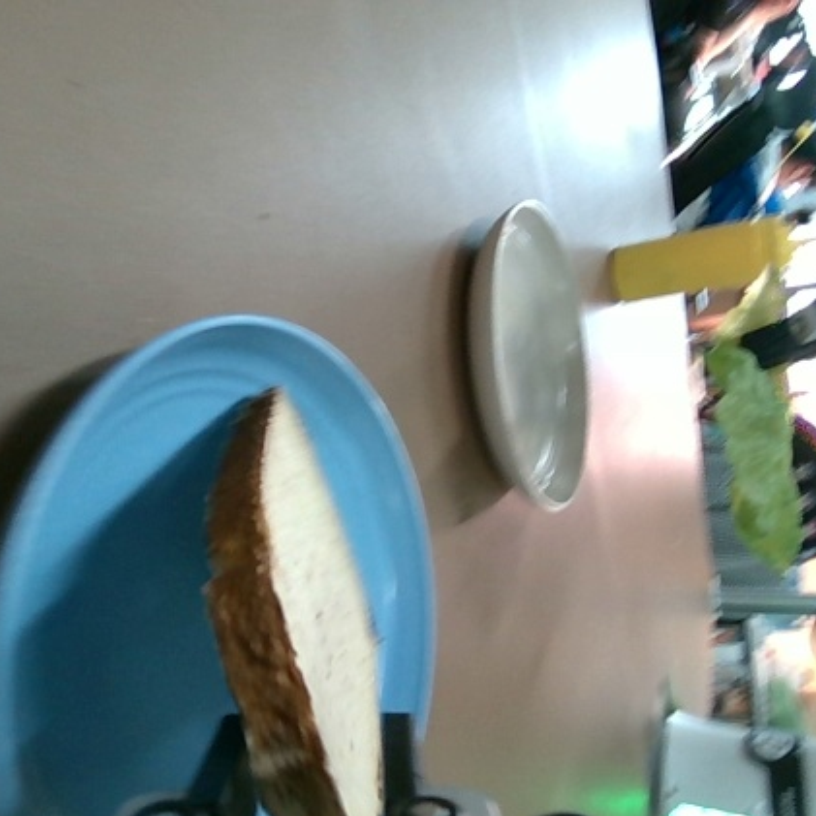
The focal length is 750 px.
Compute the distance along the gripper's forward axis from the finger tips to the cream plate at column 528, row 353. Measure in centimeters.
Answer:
37.4 centimeters.
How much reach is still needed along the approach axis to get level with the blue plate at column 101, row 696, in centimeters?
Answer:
3.4 centimeters.
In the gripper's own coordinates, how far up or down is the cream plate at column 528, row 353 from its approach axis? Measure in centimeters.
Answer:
Up by 11.4 centimeters.
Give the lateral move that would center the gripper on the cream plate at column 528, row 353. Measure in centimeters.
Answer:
Right by 12.1 centimeters.
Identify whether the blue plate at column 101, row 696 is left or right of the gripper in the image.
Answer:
Left.
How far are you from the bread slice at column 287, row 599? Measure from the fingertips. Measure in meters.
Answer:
0.038 meters.
